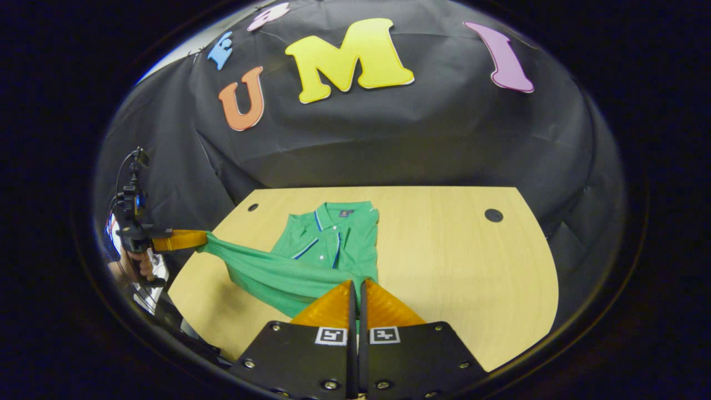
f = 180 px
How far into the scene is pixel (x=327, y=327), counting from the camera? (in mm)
The camera sees pixel (x=327, y=327) at a depth of 65 millimeters.

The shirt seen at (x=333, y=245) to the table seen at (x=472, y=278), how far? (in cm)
The segment joining the shirt seen at (x=333, y=245) and the table seen at (x=472, y=278) has a length of 30.0 centimeters.

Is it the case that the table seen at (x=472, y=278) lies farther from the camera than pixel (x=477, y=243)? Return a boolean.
False

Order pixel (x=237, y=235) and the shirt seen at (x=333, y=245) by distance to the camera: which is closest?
Between pixel (x=237, y=235) and the shirt seen at (x=333, y=245), the one that comes first in depth is the shirt seen at (x=333, y=245).

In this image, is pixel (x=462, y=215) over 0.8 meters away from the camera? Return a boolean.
False

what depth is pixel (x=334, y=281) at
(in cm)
In this image, the depth of pixel (x=334, y=281) is roughly 16.4 centimeters.

